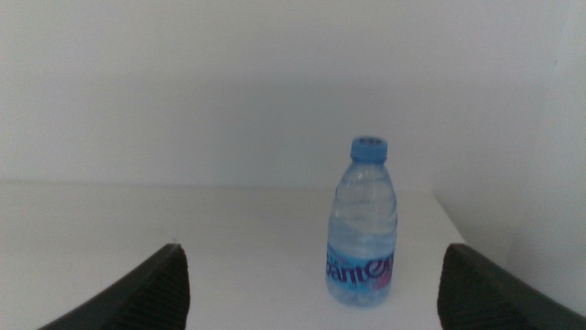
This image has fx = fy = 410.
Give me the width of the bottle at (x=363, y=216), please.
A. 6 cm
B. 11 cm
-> A
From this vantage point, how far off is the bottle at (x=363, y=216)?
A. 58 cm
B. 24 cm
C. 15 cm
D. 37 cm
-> D
